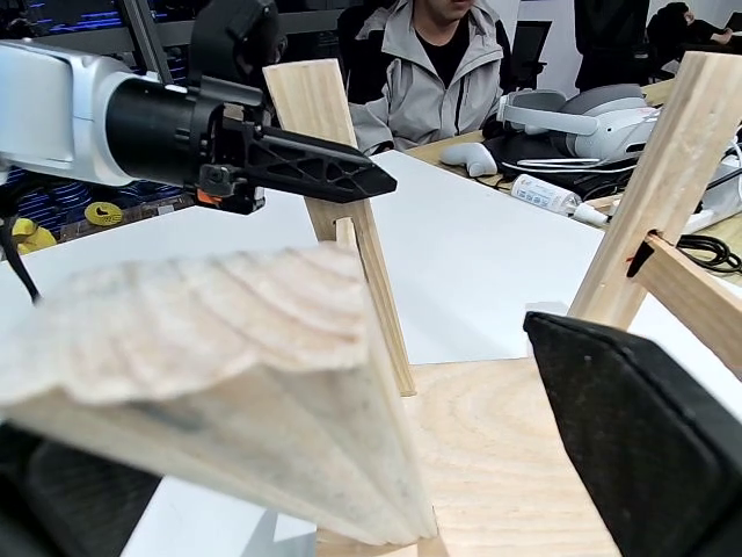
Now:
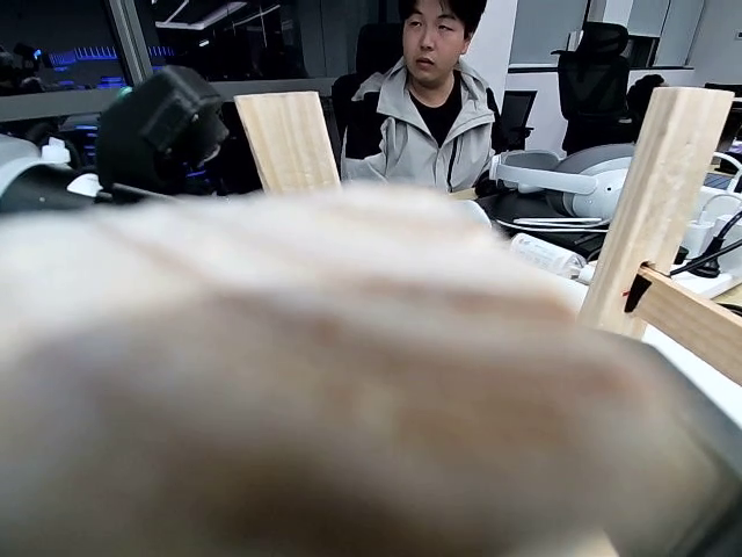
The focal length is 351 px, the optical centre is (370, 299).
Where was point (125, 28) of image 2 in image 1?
out of view
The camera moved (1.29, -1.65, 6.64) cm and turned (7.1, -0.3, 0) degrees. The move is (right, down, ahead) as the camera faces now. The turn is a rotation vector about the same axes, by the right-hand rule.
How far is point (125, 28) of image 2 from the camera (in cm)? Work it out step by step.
Match in image 1: out of view, so can't triangulate
Depth by eye ≈ 111.6 cm
